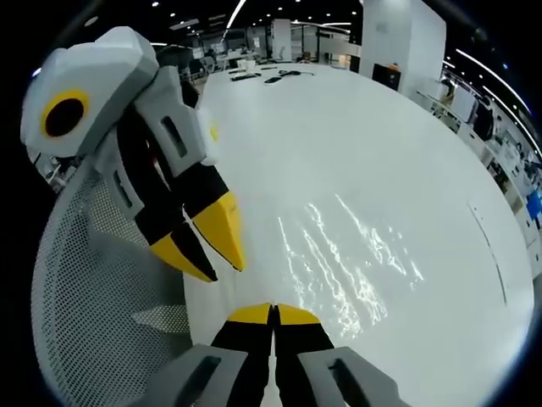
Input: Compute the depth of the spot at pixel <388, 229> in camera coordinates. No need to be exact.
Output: 21 cm
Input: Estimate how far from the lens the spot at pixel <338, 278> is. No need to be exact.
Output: 18 cm
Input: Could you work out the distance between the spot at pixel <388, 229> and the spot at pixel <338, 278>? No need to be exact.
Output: 11 cm
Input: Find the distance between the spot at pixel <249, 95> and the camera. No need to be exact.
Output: 52 cm
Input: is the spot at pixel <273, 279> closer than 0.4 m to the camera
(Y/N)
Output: Y
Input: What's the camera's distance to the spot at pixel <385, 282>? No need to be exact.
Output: 17 cm
